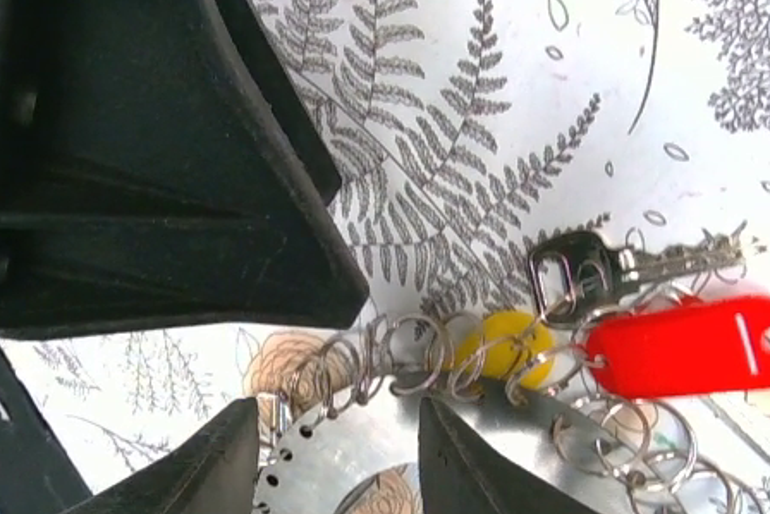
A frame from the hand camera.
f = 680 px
In image coordinates where x increases rightward, what sign, positive or negative, does the horizontal displacement from the yellow key at x=504, y=358 to the red-headed key at x=741, y=344 have?

positive

If the gripper moved sideways into the red-headed key at x=741, y=344, which side of the gripper, left or right, would trail behind the contact, as the camera sees it?

left

Would shoving the yellow key at x=504, y=358 rightward bring it closer to the middle of the picture?

no

